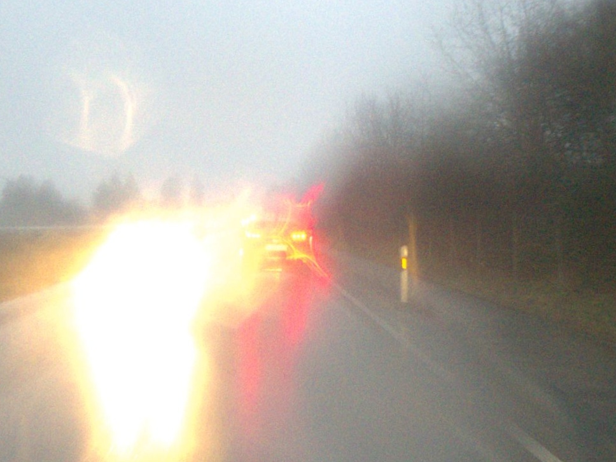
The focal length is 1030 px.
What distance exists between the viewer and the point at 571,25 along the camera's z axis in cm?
1956

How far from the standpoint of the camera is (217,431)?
7717 mm

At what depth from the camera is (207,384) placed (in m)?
9.45

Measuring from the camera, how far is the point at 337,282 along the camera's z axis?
24712 millimetres

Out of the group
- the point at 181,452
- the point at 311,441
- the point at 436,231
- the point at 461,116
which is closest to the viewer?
the point at 181,452

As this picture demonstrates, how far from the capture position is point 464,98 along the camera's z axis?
34220mm

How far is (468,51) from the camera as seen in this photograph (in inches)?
1509

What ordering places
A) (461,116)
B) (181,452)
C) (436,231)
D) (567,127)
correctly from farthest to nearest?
(461,116) > (567,127) > (436,231) > (181,452)

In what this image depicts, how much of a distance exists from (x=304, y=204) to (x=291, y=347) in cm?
324

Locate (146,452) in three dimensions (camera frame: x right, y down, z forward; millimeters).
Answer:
(-1065, 1396, 6773)

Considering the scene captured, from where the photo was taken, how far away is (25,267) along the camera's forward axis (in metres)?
27.5

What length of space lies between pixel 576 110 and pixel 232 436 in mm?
19540

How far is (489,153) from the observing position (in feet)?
101

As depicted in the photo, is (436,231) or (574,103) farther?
(574,103)

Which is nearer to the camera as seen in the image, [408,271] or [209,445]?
[209,445]

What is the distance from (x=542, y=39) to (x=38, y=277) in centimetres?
1425

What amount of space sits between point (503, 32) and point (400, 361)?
779 inches

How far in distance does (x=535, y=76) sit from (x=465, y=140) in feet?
35.7

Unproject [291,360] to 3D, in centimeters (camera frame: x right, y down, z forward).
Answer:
(-39, 292, 2434)

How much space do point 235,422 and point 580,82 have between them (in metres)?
15.8

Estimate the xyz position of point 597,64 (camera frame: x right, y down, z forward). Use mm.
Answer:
(5340, -2935, 19099)

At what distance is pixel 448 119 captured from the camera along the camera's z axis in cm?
3352

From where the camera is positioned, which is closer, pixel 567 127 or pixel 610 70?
pixel 610 70
